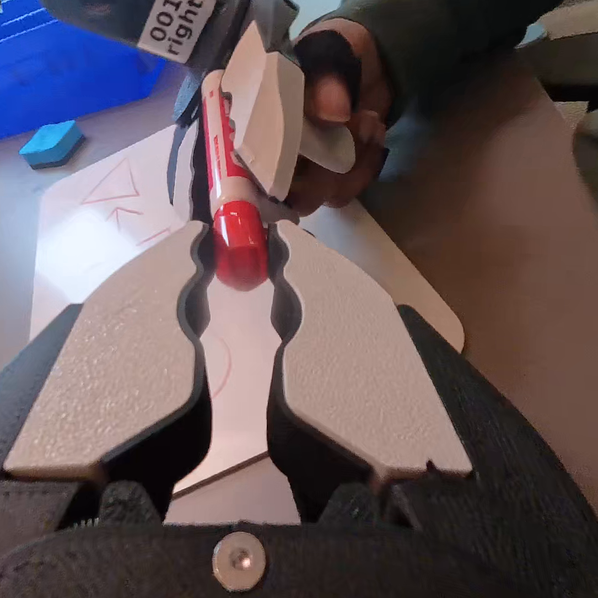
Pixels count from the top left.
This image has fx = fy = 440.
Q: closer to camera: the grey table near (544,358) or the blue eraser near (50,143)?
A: grey table
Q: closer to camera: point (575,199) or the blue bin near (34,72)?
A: point (575,199)
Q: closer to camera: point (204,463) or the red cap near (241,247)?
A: red cap near (241,247)
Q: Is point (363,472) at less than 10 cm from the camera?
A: Yes.
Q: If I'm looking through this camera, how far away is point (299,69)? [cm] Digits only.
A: 15.4
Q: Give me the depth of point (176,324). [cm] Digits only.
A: 8.7
